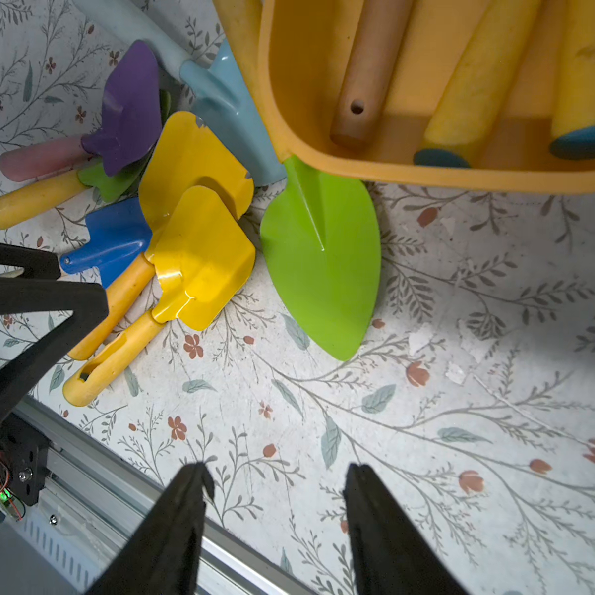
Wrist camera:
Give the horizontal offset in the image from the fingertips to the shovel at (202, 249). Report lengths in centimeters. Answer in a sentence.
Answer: The TCP must translate sideways to align with the shovel at (202, 249), by 5.4 centimeters left.
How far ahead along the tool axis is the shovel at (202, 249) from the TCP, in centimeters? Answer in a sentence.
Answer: The gripper's remaining advance to be level with the shovel at (202, 249) is 15.4 centimeters.
